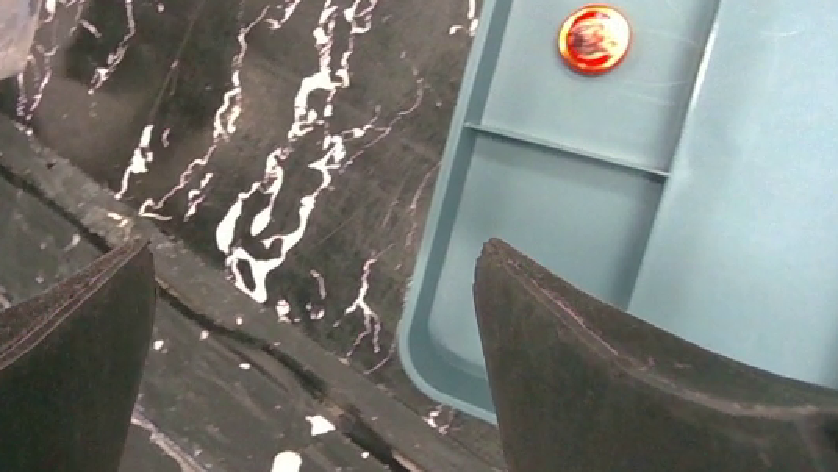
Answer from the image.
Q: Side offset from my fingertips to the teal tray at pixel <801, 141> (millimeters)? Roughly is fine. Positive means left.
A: -172
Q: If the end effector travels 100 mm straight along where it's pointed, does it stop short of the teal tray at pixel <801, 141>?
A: no
